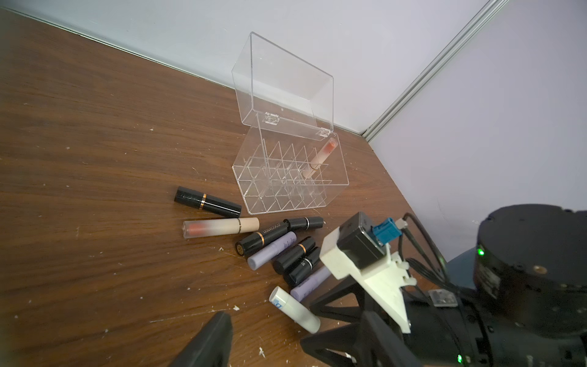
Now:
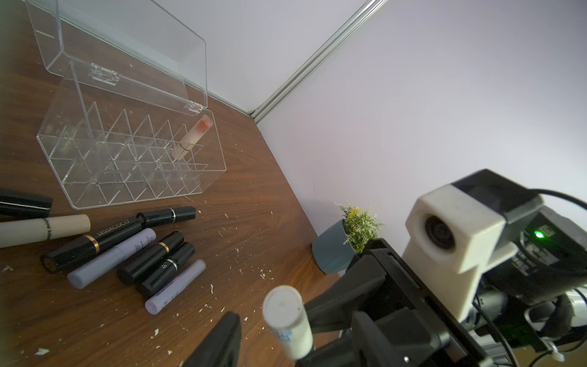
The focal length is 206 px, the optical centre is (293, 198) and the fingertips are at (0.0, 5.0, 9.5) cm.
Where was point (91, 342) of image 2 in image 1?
[259, 311]
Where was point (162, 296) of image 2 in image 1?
[302, 289]
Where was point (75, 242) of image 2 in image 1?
[252, 236]
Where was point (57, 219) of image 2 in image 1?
[244, 219]
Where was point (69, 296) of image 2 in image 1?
[248, 274]
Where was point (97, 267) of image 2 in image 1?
[263, 256]
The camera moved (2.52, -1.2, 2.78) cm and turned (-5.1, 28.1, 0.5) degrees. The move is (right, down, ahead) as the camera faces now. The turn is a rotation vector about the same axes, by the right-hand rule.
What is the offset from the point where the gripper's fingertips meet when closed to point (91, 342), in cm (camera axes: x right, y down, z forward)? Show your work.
Same point in image 1: (259, 311)
Lens distortion: small
Without the rotation = (259, 311) rotated by (5.1, -28.1, -0.5) degrees = (142, 312)
Shift in x = 142 - 91 = 51 px
Pixels from centre = 142 - 293 = -151 px
Depth = (focal length * move right - pixels from centre * move ahead) / shift = (206 * 2.52 - (-151) * 2.78) / 51 = (519.12 - (-419.78)) / 51 = 938.9 / 51 = 18.4 cm
Right of the camera: about -18.3 cm
Down from the camera: about 12.0 cm
From the fingertips = (right, down, depth) - fingertips = (-18.3, 12.0, 18.4) - (0.0, 5.0, 9.5) = (-18.3, 7.0, 8.9) cm
Is that point where the fingertips would close? no
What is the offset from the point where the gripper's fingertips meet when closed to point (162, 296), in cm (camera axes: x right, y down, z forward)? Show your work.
Same point in image 1: (302, 289)
Lens distortion: small
Without the rotation = (302, 289) rotated by (5.1, -28.1, -0.5) degrees = (197, 276)
Shift in x = 197 - 162 = 35 px
Pixels from centre = 197 - 293 = -96 px
Depth = (focal length * move right - pixels from centre * move ahead) / shift = (206 * 2.52 - (-96) * 2.78) / 35 = (519.12 - (-266.88)) / 35 = 786 / 35 = 22.5 cm
Right of the camera: about -14.4 cm
Down from the camera: about 9.9 cm
From the fingertips = (right, down, depth) - fingertips = (-14.4, 9.9, 22.5) - (0.0, 5.0, 9.5) = (-14.4, 4.9, 13.0) cm
Is that point where the fingertips would close? no
